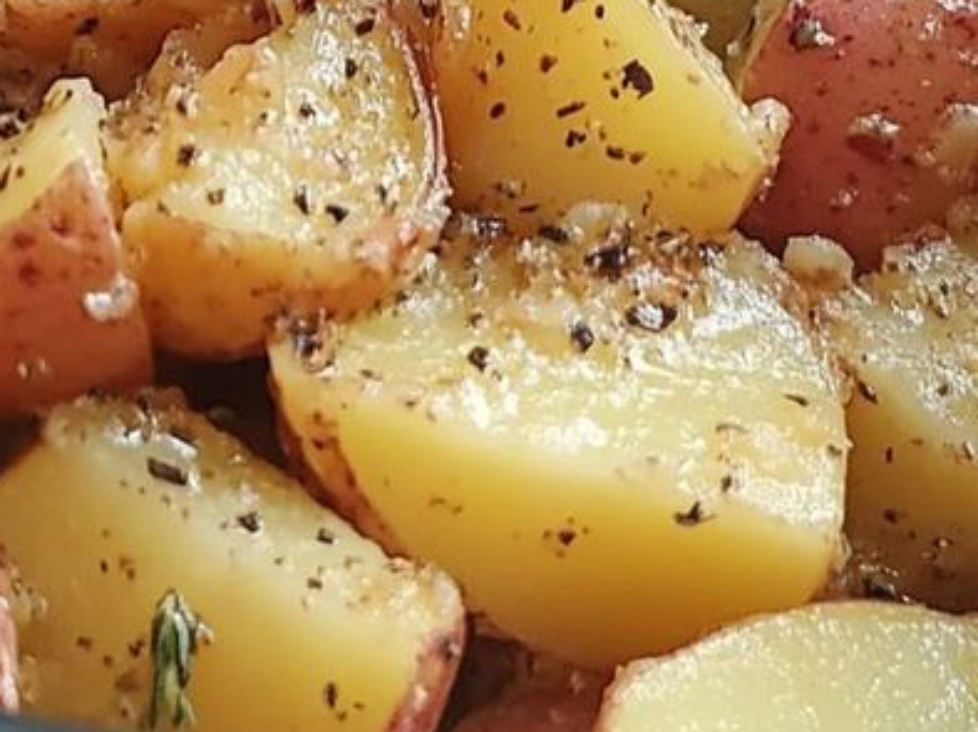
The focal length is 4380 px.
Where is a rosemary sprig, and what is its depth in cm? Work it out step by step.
Position in the image: (172, 663)
Edge pixels: (167, 728), (177, 591)
Apparent size = sqrt((177 - 167)^2 + (728 - 591)^2) = 137 px
Real size ≈ 1.2 cm
Distance from the camera = focal length * real size / apparent size = 4380 * 1.2 / 137 = 38.4 cm
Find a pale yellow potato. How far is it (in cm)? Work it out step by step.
Position in the image: (589, 432)
Edge pixels: (271, 358), (837, 492)
Apparent size = sqrt((837 - 271)^2 + (492 - 358)^2) = 582 px
Real size ≈ 5.0 cm
Distance from the camera = focal length * real size / apparent size = 4380 * 5.0 / 582 = 37.6 cm
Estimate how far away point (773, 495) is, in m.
0.370
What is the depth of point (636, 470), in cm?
37.1
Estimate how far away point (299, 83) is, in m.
0.391
